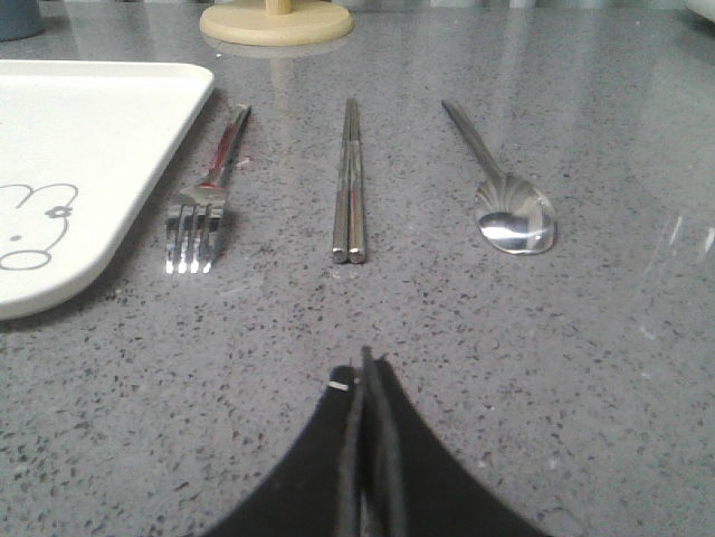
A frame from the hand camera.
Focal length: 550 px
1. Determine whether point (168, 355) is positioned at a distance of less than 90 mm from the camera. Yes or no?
no
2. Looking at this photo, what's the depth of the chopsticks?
281 mm
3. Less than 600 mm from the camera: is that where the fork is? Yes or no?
yes
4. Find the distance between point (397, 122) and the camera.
355 mm
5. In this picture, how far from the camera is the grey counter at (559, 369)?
184 mm
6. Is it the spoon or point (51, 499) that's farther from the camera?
the spoon
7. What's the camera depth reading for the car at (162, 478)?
not visible
